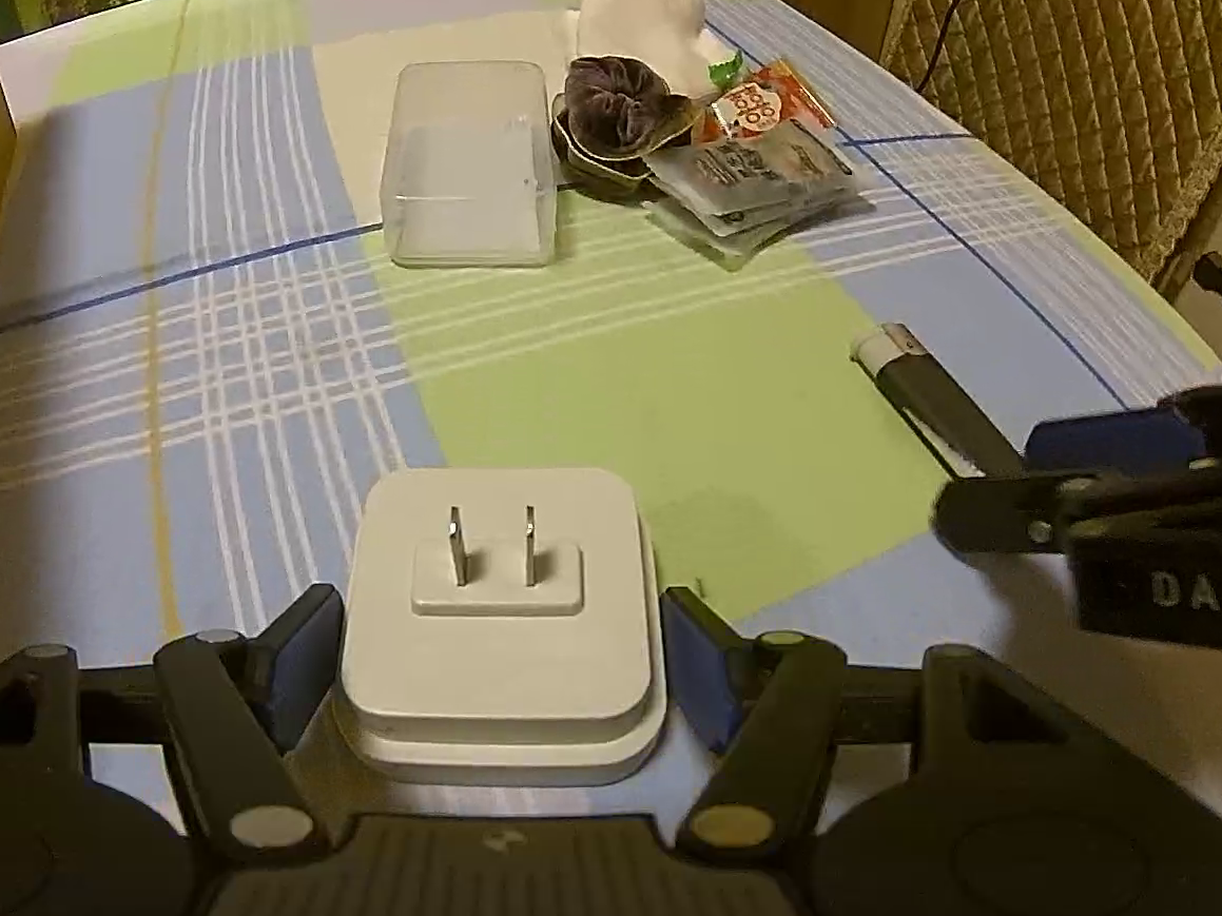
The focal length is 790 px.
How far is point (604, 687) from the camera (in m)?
0.124
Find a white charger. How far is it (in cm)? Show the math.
Location: (502, 653)
Endpoints: (346, 627), (658, 627)
Size in the image = 658 − 346 = 312 px
Physical size ≈ 5.5 cm
Distance = focal length × physical size / size in the image = 790 × 5.5 / 312 = 13.9 cm
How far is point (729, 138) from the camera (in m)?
0.273
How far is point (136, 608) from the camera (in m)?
0.170
